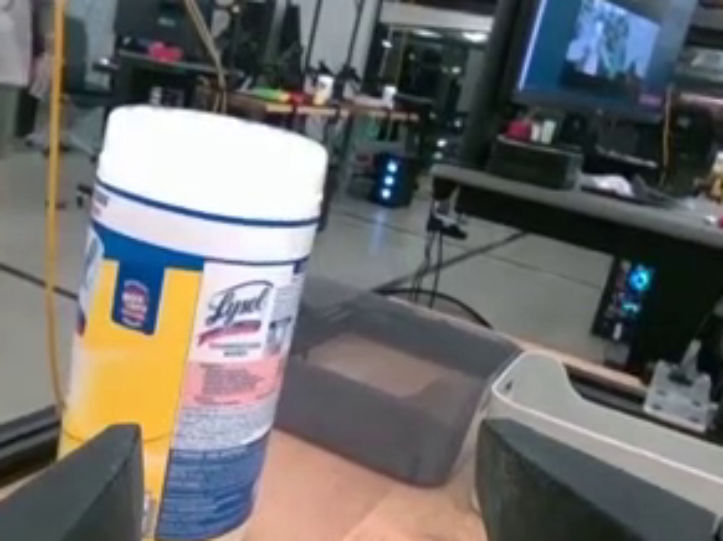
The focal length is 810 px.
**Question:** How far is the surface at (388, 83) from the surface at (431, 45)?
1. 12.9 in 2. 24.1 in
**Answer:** 1

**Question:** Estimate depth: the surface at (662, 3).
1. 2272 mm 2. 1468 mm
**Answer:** 2

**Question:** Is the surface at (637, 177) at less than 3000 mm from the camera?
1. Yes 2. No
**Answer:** 1

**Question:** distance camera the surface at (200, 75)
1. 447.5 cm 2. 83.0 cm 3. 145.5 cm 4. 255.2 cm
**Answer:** 1

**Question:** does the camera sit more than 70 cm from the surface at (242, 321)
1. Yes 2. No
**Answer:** 2

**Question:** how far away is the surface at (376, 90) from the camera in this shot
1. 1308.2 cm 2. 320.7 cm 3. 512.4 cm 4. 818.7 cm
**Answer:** 3

